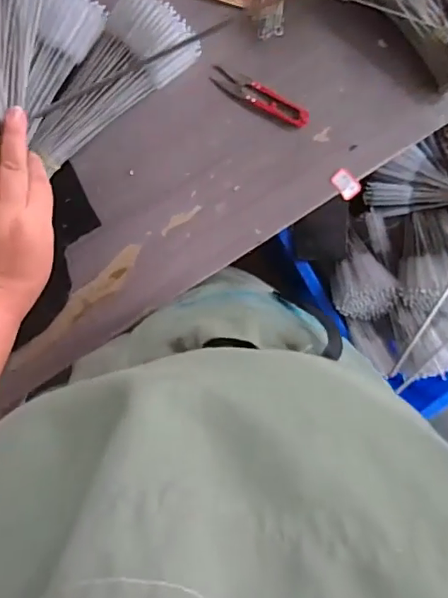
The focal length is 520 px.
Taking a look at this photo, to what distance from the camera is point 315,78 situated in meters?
0.593

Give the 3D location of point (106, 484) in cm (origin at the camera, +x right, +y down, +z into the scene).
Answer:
(-3.6, 5.6, 16.4)

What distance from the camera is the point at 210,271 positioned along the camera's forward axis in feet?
1.980

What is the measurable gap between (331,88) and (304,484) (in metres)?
0.528

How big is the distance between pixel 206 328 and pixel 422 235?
48.8 cm

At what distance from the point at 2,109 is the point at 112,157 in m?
0.176

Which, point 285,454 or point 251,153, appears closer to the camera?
point 285,454

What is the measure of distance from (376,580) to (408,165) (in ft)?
2.279

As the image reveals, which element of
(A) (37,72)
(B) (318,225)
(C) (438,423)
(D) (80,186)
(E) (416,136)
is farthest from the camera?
(C) (438,423)

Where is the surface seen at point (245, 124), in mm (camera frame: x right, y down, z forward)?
(24, -199, 583)

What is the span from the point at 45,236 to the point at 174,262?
0.661ft

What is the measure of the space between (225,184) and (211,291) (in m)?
0.130

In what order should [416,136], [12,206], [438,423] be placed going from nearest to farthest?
[12,206], [416,136], [438,423]

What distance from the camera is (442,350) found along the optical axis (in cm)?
76.8

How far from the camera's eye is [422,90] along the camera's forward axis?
0.607 meters

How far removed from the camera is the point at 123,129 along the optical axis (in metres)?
0.554

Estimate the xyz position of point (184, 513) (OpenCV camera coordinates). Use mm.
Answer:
(-12, 61, 159)

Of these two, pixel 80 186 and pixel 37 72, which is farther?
pixel 80 186

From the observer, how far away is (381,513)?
17.1 centimetres

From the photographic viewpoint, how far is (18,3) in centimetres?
39.7

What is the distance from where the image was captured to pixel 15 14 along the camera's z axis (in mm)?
397

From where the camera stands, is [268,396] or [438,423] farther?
[438,423]

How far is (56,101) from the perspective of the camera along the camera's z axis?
49.1cm
